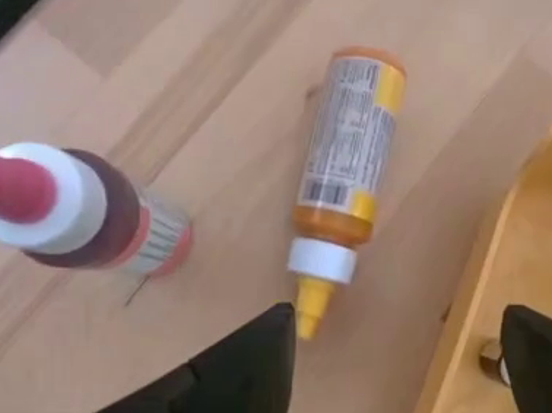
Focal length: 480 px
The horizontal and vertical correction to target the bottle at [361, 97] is 0.6 cm left and 4.9 cm up.
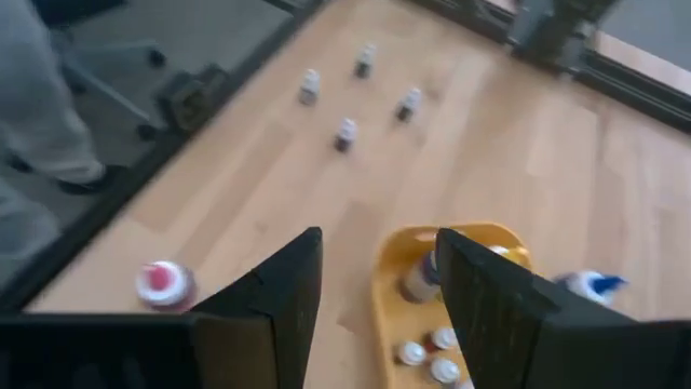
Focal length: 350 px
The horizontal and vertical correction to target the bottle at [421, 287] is 5.9 cm right and 13.6 cm down.
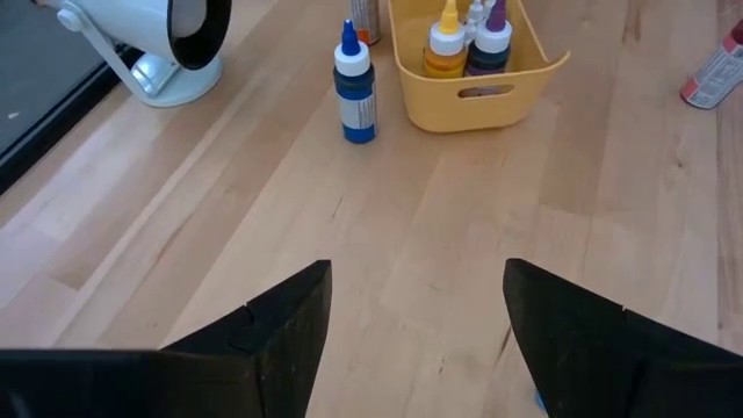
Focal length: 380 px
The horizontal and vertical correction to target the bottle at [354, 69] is 2.7 cm left and 6.1 cm up.
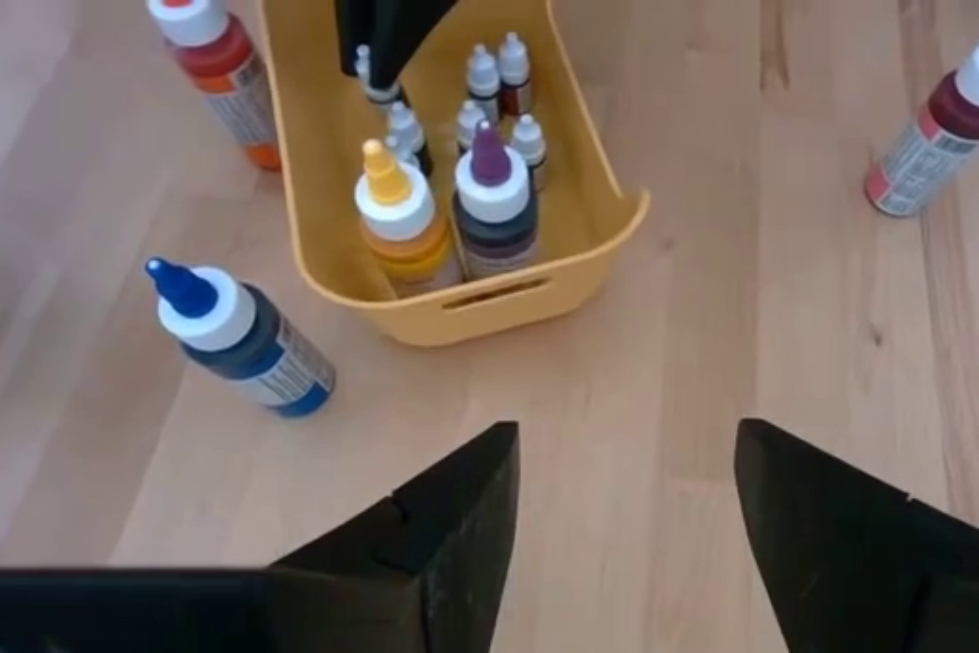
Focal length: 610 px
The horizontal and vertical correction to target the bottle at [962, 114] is 16.8 cm right and 6.1 cm up.
